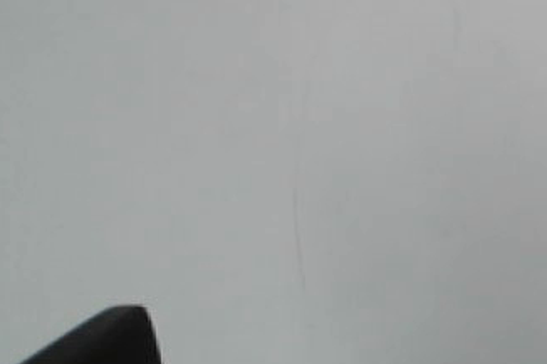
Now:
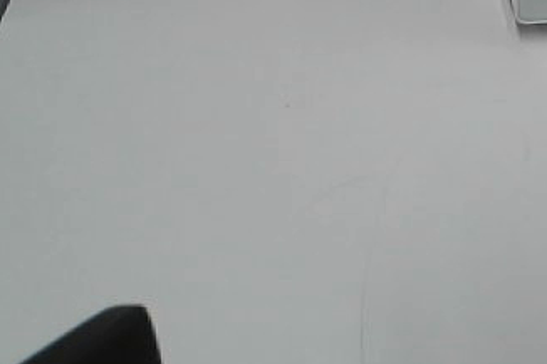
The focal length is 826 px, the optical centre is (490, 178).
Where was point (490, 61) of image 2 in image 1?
out of view
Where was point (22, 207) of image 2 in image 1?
out of view
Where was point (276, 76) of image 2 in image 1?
out of view
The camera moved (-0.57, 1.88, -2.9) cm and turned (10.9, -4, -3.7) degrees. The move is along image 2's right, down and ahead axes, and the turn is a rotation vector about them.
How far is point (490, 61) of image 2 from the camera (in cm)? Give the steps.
In image 1: out of view, so can't triangulate
Depth: about 53.5 cm
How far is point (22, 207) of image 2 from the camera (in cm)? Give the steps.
In image 1: out of view, so can't triangulate
Depth: about 46.5 cm
